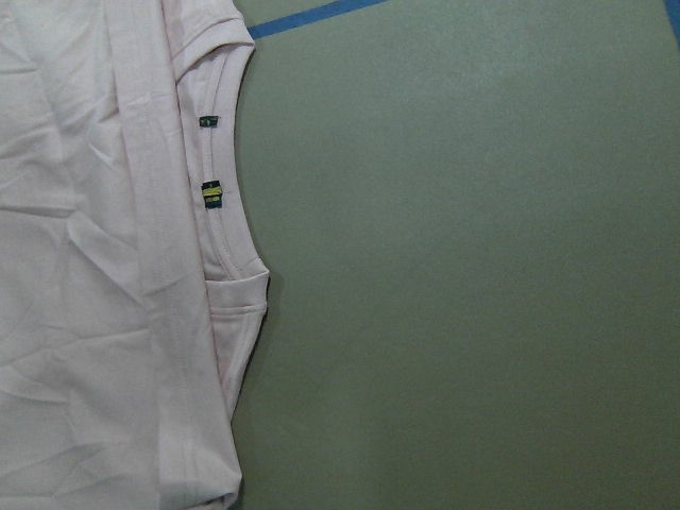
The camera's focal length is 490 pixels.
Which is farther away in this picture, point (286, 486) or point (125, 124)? point (125, 124)
